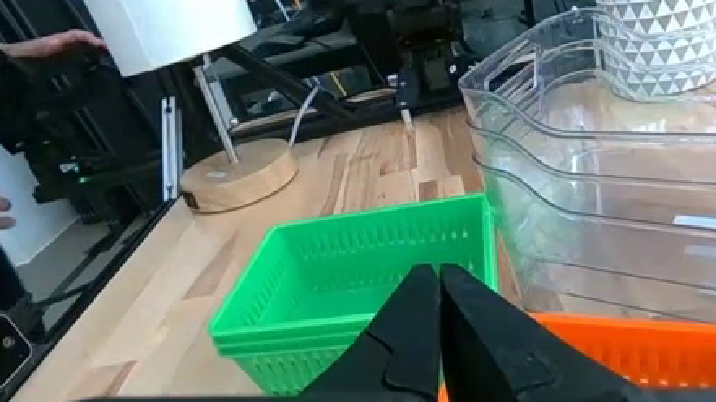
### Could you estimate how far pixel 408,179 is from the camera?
Looking through the camera, pixel 408,179 is about 58.5 centimetres away.

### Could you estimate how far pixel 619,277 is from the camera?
Looking through the camera, pixel 619,277 is about 33.8 centimetres away.

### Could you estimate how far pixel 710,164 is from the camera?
Looking through the camera, pixel 710,164 is about 43.4 centimetres away.

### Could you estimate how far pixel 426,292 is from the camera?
Looking through the camera, pixel 426,292 is about 8.8 centimetres away.

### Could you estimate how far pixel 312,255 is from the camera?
Looking through the camera, pixel 312,255 is about 40.8 centimetres away.

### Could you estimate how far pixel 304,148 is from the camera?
Looking through the camera, pixel 304,148 is about 78.3 centimetres away.

